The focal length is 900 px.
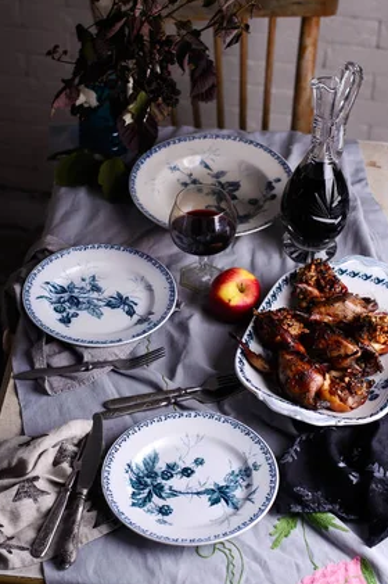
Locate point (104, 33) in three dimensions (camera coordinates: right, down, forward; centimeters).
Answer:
(-13, -38, 133)

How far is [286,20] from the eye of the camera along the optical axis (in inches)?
85.0

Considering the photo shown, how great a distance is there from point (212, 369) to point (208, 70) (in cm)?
47

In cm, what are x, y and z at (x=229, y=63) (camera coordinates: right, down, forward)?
(9, -56, 225)

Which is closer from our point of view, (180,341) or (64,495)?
(64,495)

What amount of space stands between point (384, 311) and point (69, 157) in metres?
0.60

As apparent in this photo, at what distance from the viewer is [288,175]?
4.91 feet

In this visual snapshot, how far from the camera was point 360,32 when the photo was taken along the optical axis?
217 centimetres

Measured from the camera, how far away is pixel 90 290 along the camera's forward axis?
1.29 meters

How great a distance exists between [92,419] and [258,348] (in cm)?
23

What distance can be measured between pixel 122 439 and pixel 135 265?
0.35m

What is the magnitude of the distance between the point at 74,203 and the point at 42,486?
599mm

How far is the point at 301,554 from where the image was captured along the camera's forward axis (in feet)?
3.10

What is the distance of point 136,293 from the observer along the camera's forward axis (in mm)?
1283

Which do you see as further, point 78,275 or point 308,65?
point 308,65

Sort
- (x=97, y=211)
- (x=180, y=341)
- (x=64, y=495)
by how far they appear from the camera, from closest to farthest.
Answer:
(x=64, y=495) < (x=180, y=341) < (x=97, y=211)

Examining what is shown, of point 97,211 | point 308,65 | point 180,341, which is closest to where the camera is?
point 180,341

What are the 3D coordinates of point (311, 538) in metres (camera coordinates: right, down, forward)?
(0.13, 0.27, 0.96)

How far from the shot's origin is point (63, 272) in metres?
1.32

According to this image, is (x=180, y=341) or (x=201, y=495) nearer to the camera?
(x=201, y=495)

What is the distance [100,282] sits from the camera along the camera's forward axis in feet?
4.28

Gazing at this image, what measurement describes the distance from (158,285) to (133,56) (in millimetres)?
343

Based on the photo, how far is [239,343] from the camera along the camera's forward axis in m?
1.17
